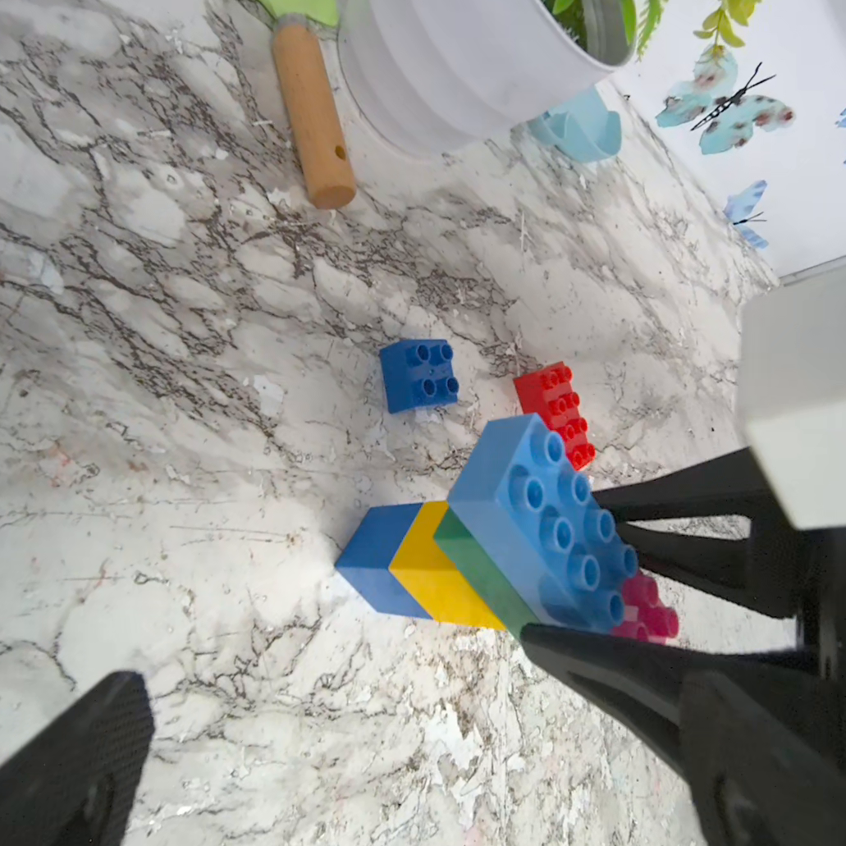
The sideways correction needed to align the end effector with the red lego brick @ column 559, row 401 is 3.6 inches to the right.
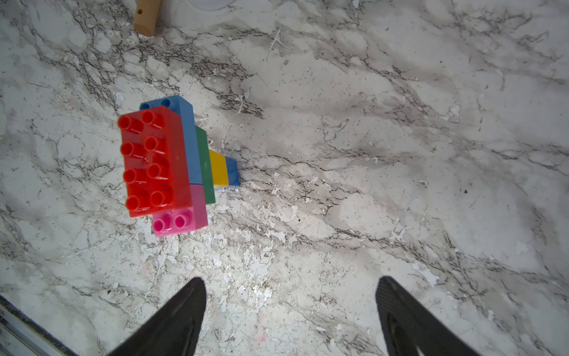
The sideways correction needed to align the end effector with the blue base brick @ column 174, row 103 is 3.3 inches to the left.
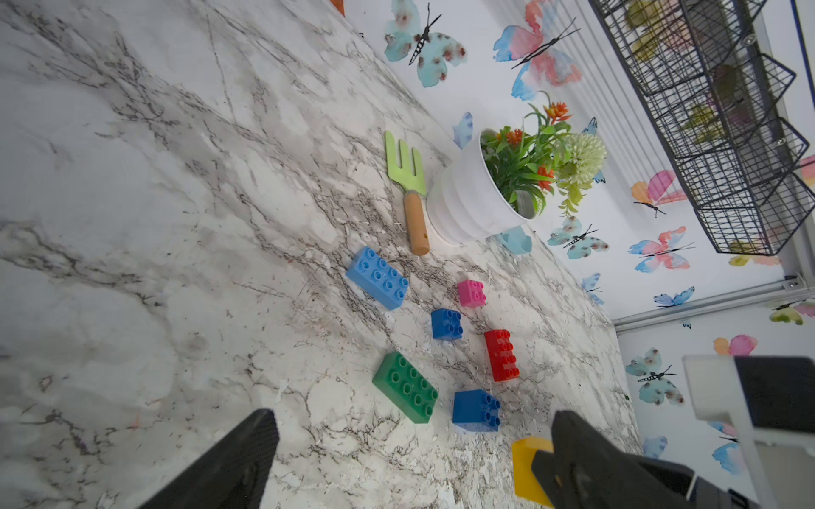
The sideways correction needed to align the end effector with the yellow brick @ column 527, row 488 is 3.1 inches to the right.
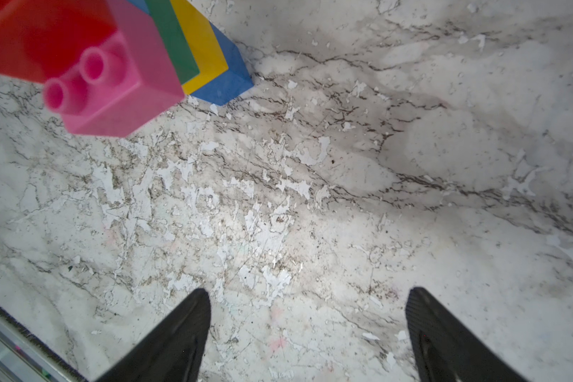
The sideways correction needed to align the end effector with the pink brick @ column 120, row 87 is 2.0 inches to the left.
